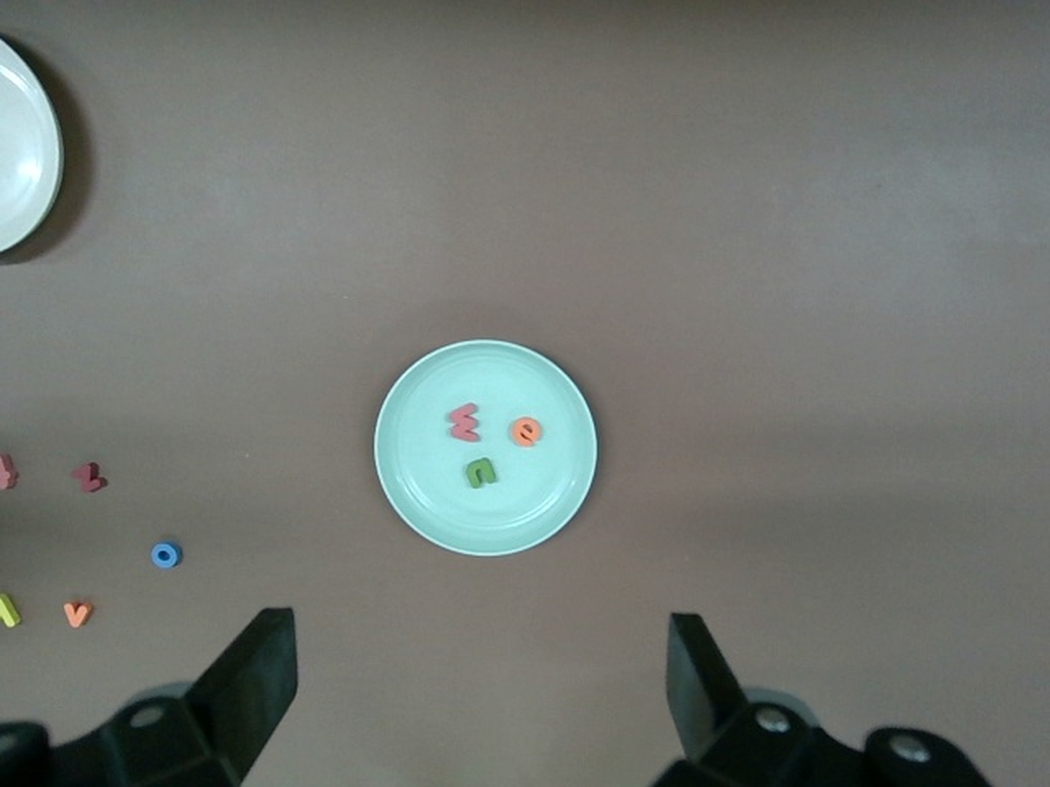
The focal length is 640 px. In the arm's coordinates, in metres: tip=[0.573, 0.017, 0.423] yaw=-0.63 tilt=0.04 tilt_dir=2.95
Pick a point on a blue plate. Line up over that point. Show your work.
Blue plate: at (497, 492)
Going straight down, the gripper lands at: (529, 400)
Gap right in the image ≈ -0.031 m
Gap up in the image ≈ -0.088 m
Image right, in the arm's axes = (cos(yaw), sin(yaw)) = (cos(-0.63), sin(-0.63)) = (0.808, -0.589)
Image up, in the arm's axes = (-sin(yaw), cos(yaw)) = (0.589, 0.808)
Move = gap right × image right + gap up × image up = -0.031 × (0.808, -0.589) + (-0.088) × (0.589, 0.808) = (-0.077, -0.053) m
Target = tip + move = (0.573, 0.017) + (-0.077, -0.053) = (0.496, -0.036) m
Distance to move = √((-0.077)² + (-0.053)²) = 0.093 m
Lined up already (within 0.02 m)? 0.093 ≥ 0.02, so no
